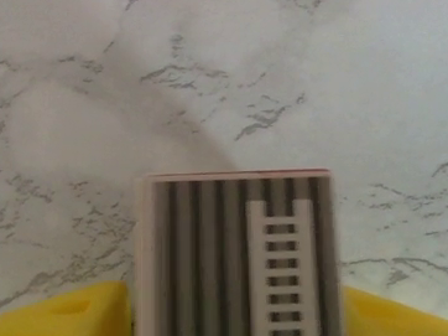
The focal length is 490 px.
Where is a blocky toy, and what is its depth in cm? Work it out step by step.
Pixel: (239, 285)
Edges: (133, 320), (341, 313)
Size in pixels = sqrt((341 - 133)^2 + (320 - 313)^2) = 208 px
True size: about 2.6 cm
Distance = focal length * true size / size in pixels = 490 * 2.6 / 208 = 6.1 cm
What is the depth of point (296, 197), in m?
0.063
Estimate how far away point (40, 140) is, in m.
0.101
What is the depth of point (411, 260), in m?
0.097
